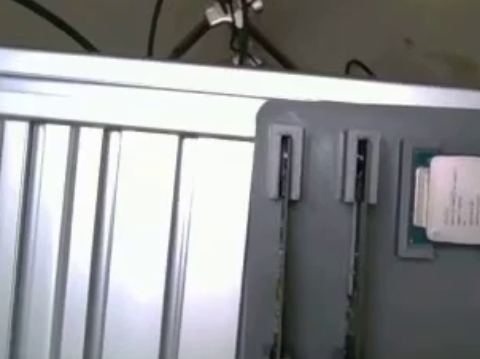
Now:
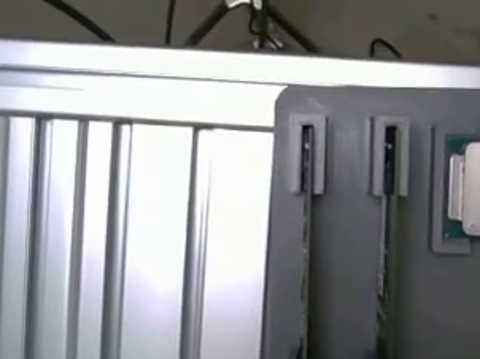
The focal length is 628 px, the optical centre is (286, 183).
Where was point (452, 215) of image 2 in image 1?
[417, 222]
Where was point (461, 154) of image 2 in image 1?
[426, 167]
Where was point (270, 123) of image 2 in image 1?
[252, 133]
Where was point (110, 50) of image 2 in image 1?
[100, 60]
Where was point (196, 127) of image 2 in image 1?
[181, 135]
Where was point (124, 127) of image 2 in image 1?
[113, 134]
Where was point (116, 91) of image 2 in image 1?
[107, 99]
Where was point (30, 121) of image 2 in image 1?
[24, 125]
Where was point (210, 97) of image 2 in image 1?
[195, 108]
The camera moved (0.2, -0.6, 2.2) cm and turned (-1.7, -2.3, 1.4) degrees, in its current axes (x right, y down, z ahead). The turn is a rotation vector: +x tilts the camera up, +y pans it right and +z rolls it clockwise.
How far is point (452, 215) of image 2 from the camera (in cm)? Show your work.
Match in image 1: (417, 222)
Lens distortion: small
With the camera's turn undone = (417, 222) rotated by (1.7, 2.3, -1.4) degrees = (444, 200)
Parallax in y = 200 − 215 = -15 px
Pixels from centre = 200 − 183 = 17 px
Depth = (focal length × move down − pixels from centre × move ahead) ÷ parallax = (628 × (-0.6) − 17 × 2.2) ÷ (-15) = (-376.8 − 37.4) ÷ (-15) = -414.2 ÷ (-15) = 27.6 cm
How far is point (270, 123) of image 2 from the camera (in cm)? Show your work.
Match in image 1: (252, 133)
Lens distortion: small
With the camera's turn undone = (252, 133) rotated by (1.7, 2.3, -1.4) degrees = (276, 115)
Parallax in y = 115 − 123 = -8 px, too small to triangulate
Estimated depth ≈ 30.0 cm
